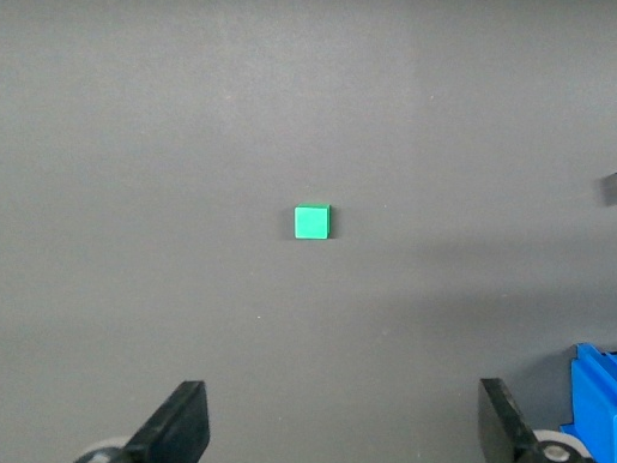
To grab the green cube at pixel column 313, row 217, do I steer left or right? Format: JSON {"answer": "left"}
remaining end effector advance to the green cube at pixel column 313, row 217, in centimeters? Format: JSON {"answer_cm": 36.7}
